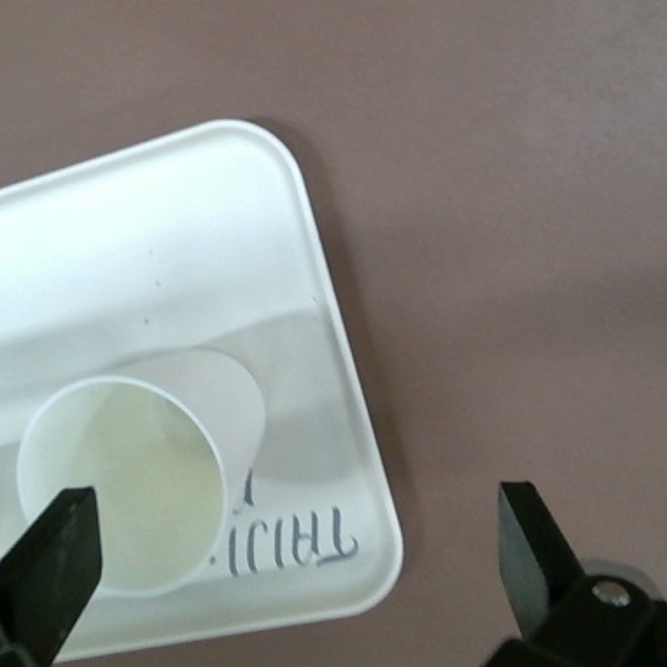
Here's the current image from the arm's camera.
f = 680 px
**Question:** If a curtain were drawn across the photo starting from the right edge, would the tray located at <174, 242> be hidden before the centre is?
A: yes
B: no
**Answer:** B: no

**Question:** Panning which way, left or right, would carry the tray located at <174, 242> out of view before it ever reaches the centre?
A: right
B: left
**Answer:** A: right

